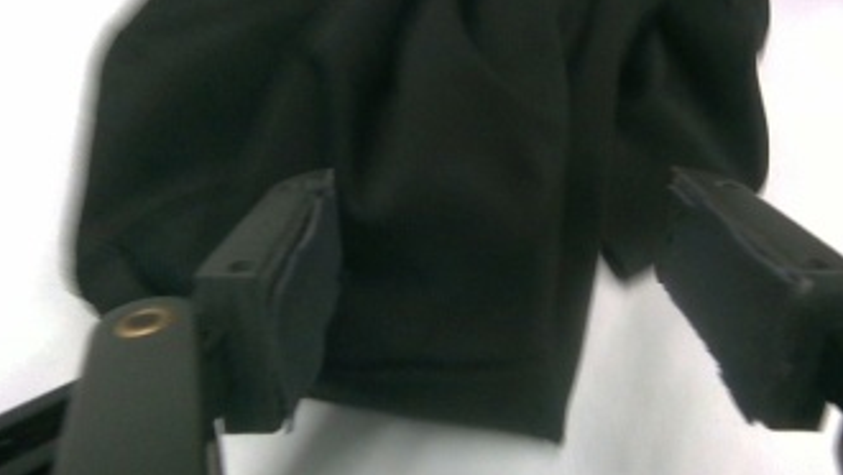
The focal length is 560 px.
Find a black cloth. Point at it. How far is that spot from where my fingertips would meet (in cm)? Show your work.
Where the fingertips would meet: pixel (494, 210), depth ≈ 11.4 cm
Black cloth: pixel (468, 34), depth ≈ 14.1 cm
Forward = object depth - fingertip depth = 14.1 - 11.4 = 2.7 cm
Right of the fingertips ≈ -0.4 cm
Down from the fingertips ≈ -4.3 cm
Distance = √(forward² + right² + down²) = √(2.7² + (-0.4)² + (-4.3)²) = 5.1 cm
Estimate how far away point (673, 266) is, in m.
0.09
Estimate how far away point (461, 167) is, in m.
0.12
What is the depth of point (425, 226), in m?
0.12
